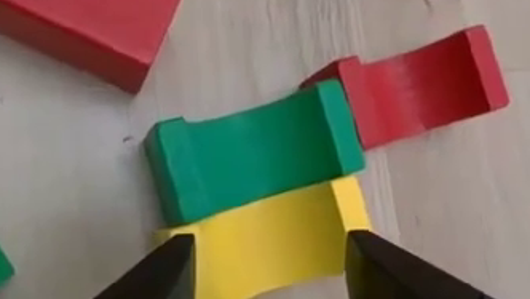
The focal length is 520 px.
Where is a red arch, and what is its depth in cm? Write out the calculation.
Position in the image: (417, 88)
Edges: (395, 57), (419, 135)
Size in the image = sqrt((419 - 395)**2 + (135 - 57)**2) = 82 px
Physical size ~ 3.0 cm
Depth = focal length * physical size / size in the image = 520 * 3.0 / 82 = 19.0 cm
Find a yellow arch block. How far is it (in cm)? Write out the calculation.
Position in the image: (261, 258)
Edges: (255, 201), (283, 288)
Size in the image = sqrt((283 - 255)**2 + (288 - 201)**2) = 91 px
Physical size ~ 2.8 cm
Depth = focal length * physical size / size in the image = 520 * 2.8 / 91 = 16.0 cm
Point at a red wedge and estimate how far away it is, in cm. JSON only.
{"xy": [71, 21], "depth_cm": 14.0}
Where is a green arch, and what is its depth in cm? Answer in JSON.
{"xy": [253, 160], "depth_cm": 16.3}
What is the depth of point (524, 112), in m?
0.21
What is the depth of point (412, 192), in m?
0.19
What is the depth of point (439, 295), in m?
0.07
